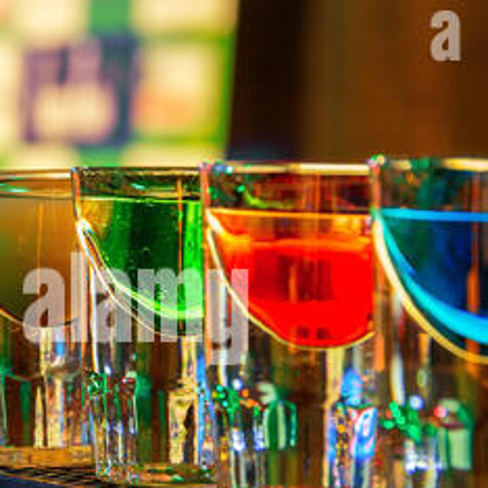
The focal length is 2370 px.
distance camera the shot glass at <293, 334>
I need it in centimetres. 47.8cm
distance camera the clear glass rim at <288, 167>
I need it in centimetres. 47.7cm
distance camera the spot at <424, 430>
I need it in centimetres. 45.0cm
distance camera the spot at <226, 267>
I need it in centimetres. 48.5cm
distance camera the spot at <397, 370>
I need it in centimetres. 45.6cm
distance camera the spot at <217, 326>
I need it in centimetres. 48.6cm
